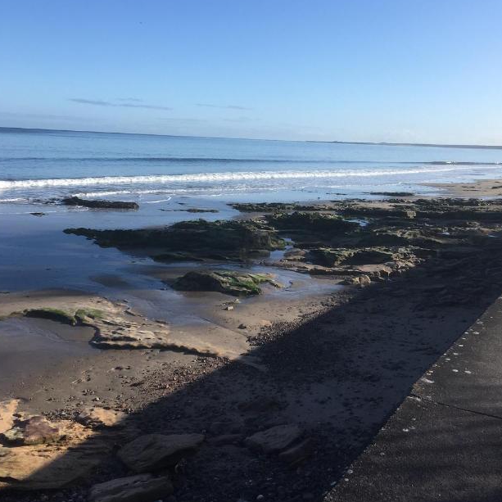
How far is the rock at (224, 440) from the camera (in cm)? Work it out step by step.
Endpoints: (209, 440), (242, 438)
Real span ≈ 26.6 cm
Span in the image = √((242 - 209)² + (440 - 438)²) = 33 px
Focal length ≈ 530 px
Distance from the camera = focal length · real span / span in the image = 530 · 26.6 / 33 = 427.2 cm
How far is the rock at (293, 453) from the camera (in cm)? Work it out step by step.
Endpoints: (279, 459), (312, 442)
Real span ≈ 27.8 cm
Span in the image = √((312 - 279)² + (459 - 442)²) = 37 px
Distance from the camera = focal length · real span / span in the image = 530 · 27.8 / 37 = 398.2 cm
